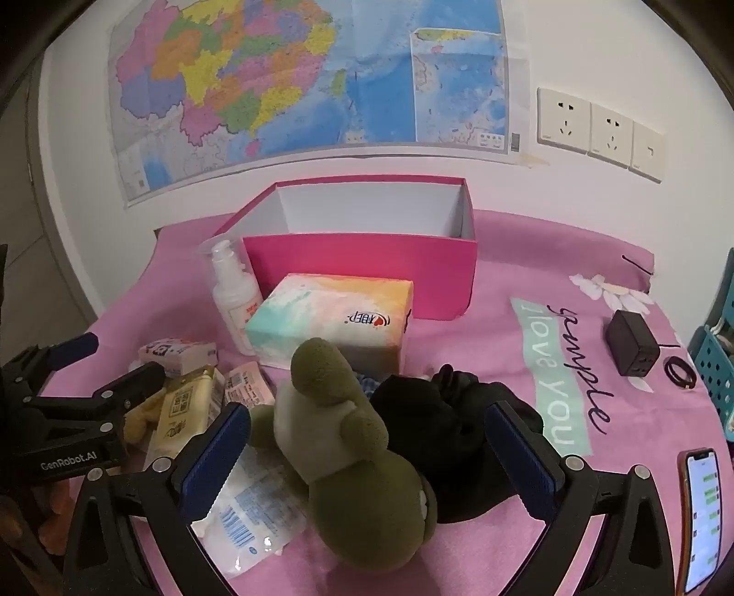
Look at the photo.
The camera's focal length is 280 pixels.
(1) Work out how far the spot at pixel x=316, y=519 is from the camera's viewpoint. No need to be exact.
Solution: 4 inches
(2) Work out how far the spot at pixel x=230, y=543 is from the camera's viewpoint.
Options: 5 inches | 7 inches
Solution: 5 inches
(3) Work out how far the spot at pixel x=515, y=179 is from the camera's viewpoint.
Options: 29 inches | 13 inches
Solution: 13 inches
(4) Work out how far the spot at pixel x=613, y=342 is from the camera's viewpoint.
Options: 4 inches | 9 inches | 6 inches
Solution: 9 inches
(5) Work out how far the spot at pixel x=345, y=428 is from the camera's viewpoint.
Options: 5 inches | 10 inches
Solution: 5 inches
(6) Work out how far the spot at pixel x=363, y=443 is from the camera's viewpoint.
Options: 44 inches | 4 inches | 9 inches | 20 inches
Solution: 4 inches
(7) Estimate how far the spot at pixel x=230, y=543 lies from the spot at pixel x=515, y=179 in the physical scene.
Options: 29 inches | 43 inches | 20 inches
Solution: 20 inches
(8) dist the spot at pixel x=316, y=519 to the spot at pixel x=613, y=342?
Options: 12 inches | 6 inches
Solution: 12 inches
